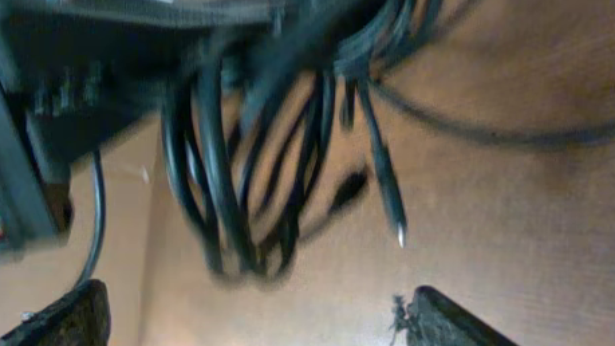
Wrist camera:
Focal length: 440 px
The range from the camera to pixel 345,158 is twenty-eight centimetres.
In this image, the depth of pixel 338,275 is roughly twenty-eight centimetres.
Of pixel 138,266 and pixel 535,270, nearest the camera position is pixel 535,270.
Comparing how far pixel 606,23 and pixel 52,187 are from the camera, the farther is pixel 606,23.
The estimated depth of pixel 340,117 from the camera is twenty-nine centimetres.
